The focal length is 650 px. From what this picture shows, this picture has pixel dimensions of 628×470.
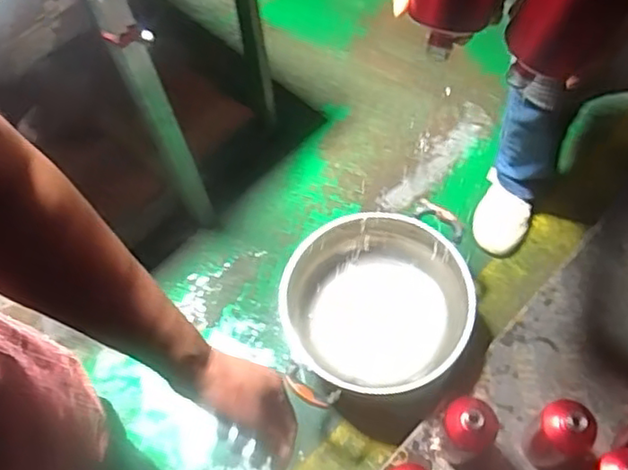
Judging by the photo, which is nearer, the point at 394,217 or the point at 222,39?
the point at 394,217

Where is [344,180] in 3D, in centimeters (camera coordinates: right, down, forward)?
(7.0, -12.6, 150.2)

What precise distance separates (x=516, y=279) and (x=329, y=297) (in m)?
0.387

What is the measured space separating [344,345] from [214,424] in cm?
29.4

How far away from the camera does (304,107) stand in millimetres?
1589

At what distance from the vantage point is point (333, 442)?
122.4 cm

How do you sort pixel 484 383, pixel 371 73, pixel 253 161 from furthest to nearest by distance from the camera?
1. pixel 371 73
2. pixel 253 161
3. pixel 484 383

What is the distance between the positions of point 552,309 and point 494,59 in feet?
2.266

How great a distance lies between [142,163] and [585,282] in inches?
37.07

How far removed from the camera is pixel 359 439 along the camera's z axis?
1.223 meters

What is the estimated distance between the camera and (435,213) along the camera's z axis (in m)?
1.195

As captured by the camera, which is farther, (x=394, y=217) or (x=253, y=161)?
(x=253, y=161)

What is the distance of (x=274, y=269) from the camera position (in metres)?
1.389

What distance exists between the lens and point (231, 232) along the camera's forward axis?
4.695 feet

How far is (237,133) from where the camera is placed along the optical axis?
151.0 centimetres

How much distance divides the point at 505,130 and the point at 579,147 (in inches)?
15.50

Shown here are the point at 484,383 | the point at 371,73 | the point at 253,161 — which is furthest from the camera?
the point at 371,73

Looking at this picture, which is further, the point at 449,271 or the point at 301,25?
the point at 301,25

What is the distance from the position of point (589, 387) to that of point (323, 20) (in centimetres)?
110.5

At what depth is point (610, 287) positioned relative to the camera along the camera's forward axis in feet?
3.994

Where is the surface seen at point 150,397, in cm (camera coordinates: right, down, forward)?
(-32.5, 32.3, 128.3)

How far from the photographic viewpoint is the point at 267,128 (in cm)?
152.2

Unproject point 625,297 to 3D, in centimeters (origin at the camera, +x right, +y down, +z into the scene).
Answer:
(58.1, 11.6, 120.5)
